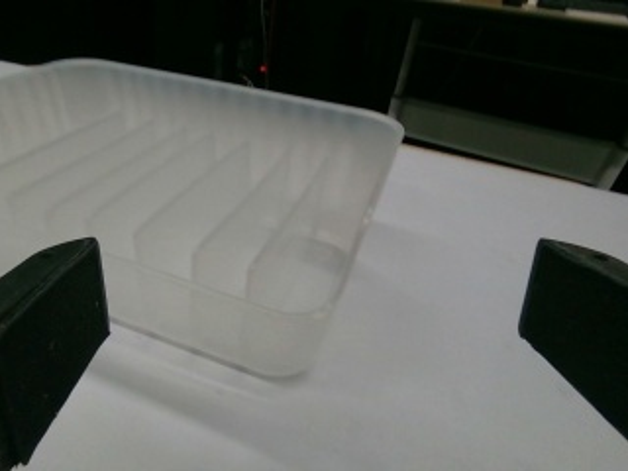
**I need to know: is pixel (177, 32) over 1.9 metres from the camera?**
no

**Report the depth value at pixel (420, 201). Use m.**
approximately 0.372 metres

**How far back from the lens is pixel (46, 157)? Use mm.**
approximately 234 millimetres

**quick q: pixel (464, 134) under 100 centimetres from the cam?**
no

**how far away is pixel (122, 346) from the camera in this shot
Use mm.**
approximately 204 millimetres

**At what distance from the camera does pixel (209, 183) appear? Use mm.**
approximately 233 millimetres

